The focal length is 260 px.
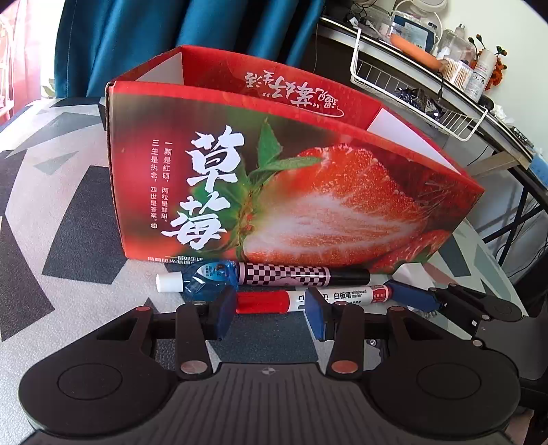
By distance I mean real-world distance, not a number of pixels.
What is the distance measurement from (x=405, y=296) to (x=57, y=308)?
277mm

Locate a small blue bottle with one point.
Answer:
(209, 277)

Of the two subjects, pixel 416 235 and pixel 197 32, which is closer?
pixel 416 235

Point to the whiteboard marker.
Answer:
(346, 296)

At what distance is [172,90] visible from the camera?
0.097m

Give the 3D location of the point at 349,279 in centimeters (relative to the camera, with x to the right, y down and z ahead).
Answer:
(6.8, 4.1, 20.7)

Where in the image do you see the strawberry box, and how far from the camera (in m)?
(274, 191), 0.146 m

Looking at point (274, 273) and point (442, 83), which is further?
point (442, 83)

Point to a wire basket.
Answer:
(411,89)

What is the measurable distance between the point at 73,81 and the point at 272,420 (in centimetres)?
59.1

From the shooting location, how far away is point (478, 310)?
14.6cm

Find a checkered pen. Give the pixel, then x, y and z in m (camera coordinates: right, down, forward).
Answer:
(284, 274), at (0.011, 0.031, 0.187)

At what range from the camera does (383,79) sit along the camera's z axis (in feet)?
1.903

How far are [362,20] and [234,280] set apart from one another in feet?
2.523

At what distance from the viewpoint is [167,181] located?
0.130 m

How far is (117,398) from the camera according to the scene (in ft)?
0.138

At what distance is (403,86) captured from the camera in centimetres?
55.6

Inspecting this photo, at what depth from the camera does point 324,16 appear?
0.364 m

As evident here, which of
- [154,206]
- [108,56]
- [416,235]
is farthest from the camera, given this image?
[108,56]

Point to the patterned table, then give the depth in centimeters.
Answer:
(69, 212), 17.8 centimeters

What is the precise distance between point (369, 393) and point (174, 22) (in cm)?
50.5

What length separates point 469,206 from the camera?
0.615 feet

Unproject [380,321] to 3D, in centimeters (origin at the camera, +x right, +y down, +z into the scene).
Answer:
(4.3, 3.5, 8.8)
